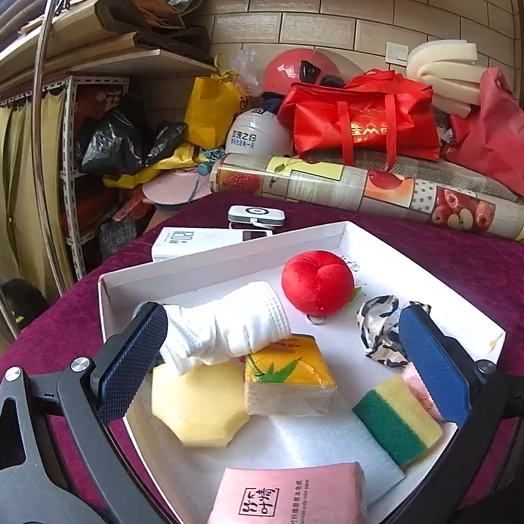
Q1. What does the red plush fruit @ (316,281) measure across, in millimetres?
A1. 64

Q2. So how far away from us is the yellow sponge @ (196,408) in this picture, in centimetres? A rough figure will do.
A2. 13

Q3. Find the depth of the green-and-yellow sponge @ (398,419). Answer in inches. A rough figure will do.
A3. 5

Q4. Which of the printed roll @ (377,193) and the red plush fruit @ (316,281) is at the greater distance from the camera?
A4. printed roll

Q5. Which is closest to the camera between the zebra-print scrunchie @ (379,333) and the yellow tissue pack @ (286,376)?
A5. yellow tissue pack

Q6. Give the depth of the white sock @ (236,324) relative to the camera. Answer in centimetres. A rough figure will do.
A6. 16

